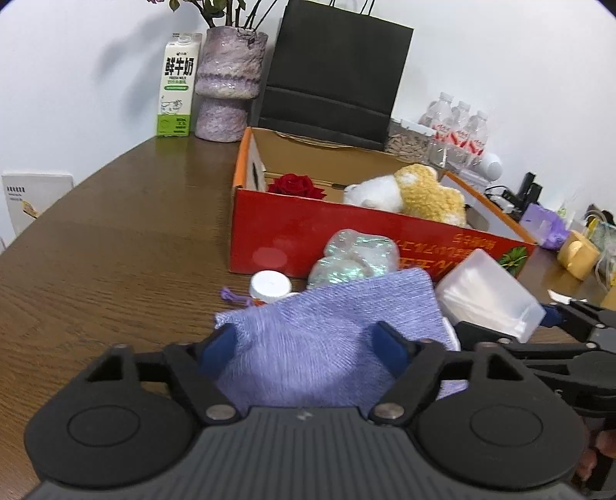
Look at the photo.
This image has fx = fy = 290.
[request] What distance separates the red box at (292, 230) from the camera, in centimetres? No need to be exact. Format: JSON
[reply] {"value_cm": 20}
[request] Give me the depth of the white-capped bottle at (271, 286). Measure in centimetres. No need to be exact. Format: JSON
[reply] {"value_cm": 20}
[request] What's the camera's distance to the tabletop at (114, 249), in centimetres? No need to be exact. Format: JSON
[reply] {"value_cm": 21}
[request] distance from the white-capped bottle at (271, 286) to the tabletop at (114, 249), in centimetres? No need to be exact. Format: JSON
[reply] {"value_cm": 14}
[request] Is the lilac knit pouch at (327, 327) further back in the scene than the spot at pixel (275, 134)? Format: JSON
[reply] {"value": false}
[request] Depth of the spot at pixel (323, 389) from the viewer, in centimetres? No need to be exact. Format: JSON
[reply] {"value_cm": 13}
